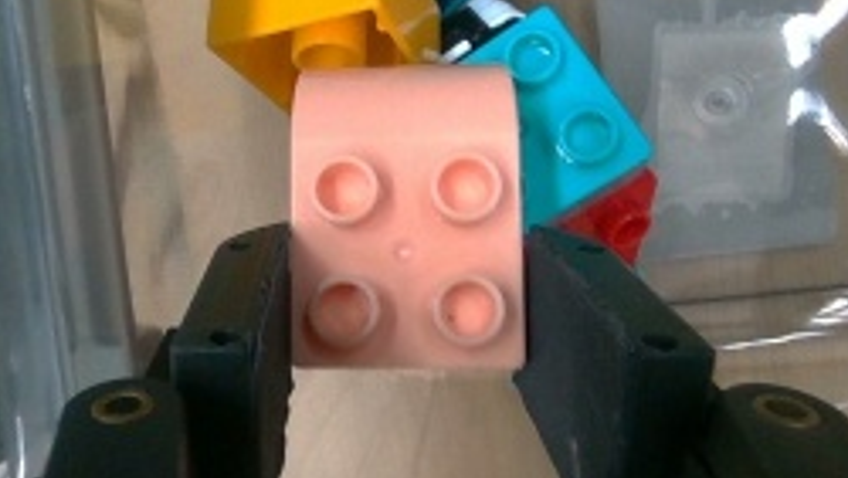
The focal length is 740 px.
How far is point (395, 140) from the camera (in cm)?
10.2
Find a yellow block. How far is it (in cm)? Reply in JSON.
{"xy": [323, 5], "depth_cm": 12.0}
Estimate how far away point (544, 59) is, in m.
0.13
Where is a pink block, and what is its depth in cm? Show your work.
Position in the image: (408, 289)
Opposite edges: (408, 66), (408, 364)
Size in the image = 364 - 66 = 298 px
Actual size ≈ 4.2 cm
Distance from the camera = focal length · actual size / size in the image = 740 · 4.2 / 298 = 10.4 cm
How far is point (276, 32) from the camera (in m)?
0.11
